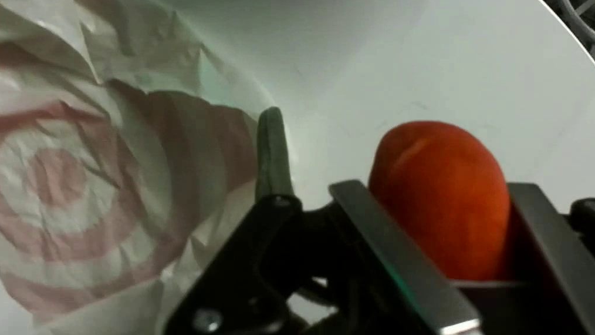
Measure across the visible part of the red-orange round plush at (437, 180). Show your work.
Actual size ~ 5.3 cm
Edges: (392, 130), (506, 257)
Size in pixels = sqrt((506 - 392)**2 + (257 - 130)**2) = 171 px
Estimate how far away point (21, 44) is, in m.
0.299
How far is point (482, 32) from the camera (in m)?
0.306
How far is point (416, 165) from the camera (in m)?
0.125
